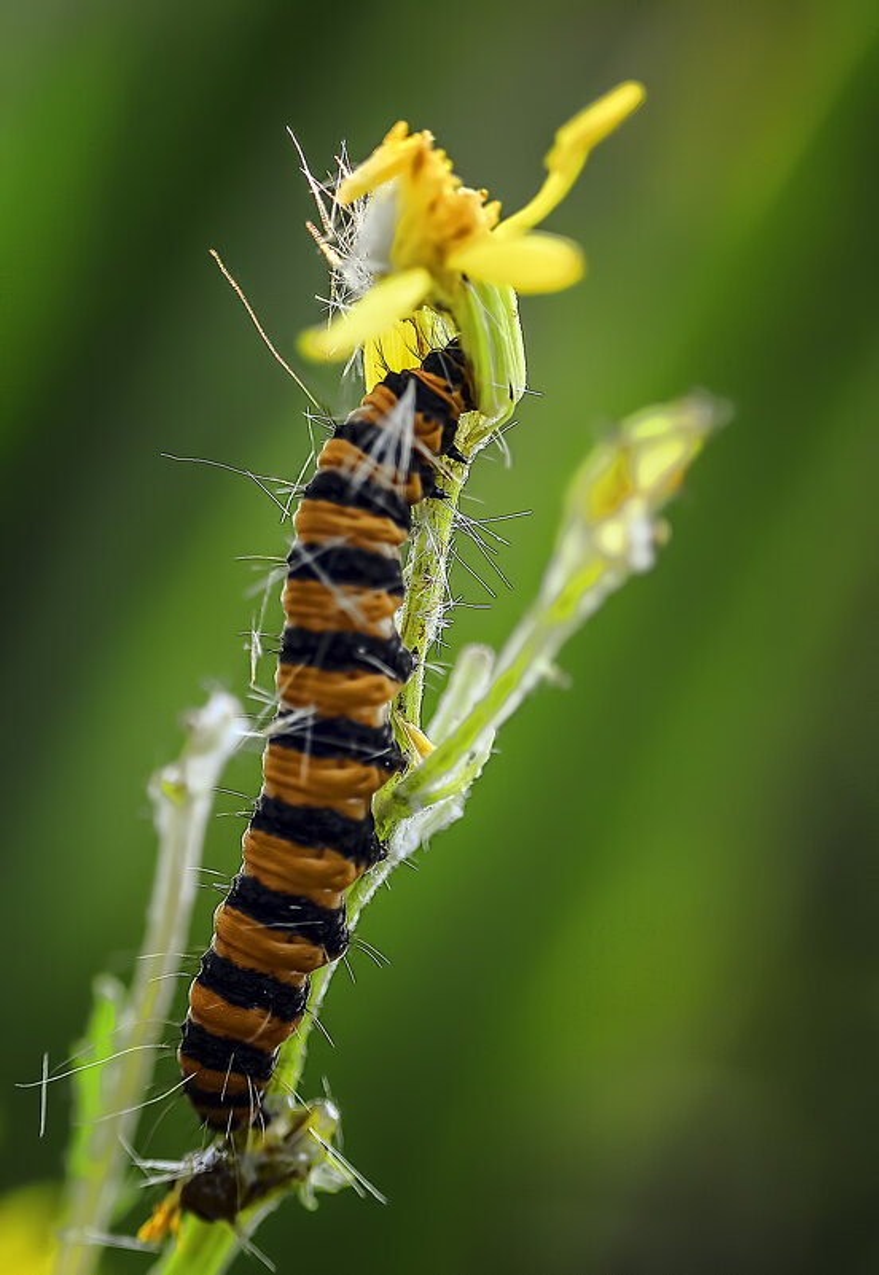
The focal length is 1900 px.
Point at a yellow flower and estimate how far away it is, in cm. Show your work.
Pixel: (459, 252)
Opposite edges: (312, 357), (640, 86)
Size in the image = √((640 − 312)² + (357 − 86)²) = 425 px
Physical size ≈ 1.3 cm
Depth = focal length × physical size / size in the image = 1900 × 1.3 / 425 = 5.8 cm
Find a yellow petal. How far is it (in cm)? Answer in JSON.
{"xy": [575, 153], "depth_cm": 5.4}
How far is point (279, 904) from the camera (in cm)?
6.4
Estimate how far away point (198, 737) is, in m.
0.053
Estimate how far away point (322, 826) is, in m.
0.062
